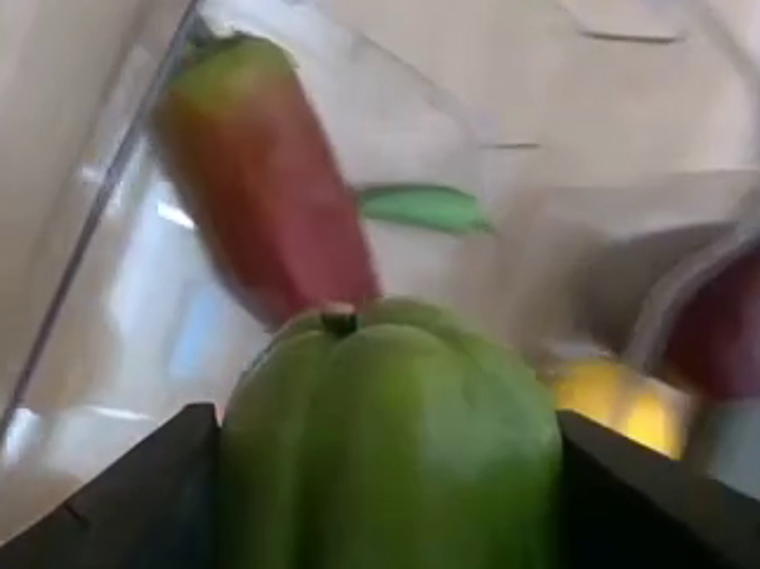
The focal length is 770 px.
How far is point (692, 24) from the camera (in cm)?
34.8
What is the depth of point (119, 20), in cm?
22.7
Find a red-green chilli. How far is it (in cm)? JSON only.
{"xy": [260, 178], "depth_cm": 22.2}
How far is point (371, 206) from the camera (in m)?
0.27
